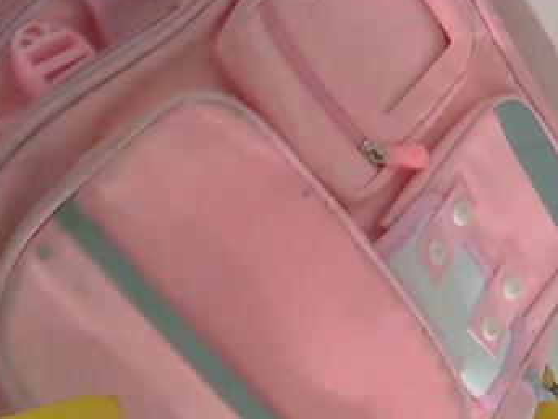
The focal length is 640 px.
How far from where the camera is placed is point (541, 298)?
0.385 meters

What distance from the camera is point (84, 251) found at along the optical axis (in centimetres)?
22.2

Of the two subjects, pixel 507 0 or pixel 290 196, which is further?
pixel 507 0

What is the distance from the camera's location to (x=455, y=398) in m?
0.313

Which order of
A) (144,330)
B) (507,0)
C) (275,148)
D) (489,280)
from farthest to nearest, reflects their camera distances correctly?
1. (507,0)
2. (489,280)
3. (275,148)
4. (144,330)

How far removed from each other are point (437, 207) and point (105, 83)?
7.19 inches

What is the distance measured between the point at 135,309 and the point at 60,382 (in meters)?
0.034

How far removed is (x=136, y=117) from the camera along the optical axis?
250 mm

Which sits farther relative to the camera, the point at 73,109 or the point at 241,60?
the point at 241,60

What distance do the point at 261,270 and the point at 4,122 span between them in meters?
0.113

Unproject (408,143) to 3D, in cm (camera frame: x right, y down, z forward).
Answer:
(7.0, -3.6, 34.1)

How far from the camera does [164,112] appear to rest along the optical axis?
0.250 metres

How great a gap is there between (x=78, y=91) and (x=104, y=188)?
41mm

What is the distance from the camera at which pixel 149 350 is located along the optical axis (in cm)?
22.9

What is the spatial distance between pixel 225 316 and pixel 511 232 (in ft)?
0.693

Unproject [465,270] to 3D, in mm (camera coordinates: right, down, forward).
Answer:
(103, 34, 345)

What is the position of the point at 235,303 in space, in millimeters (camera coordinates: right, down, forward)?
(-17, 37, 252)

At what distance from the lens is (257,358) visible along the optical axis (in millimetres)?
254

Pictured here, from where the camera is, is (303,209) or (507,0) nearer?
(303,209)

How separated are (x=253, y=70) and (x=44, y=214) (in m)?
0.118

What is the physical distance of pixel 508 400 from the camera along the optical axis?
36.3cm

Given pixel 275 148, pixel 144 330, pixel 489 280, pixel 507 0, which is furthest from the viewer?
pixel 507 0

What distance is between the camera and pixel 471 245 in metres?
0.354
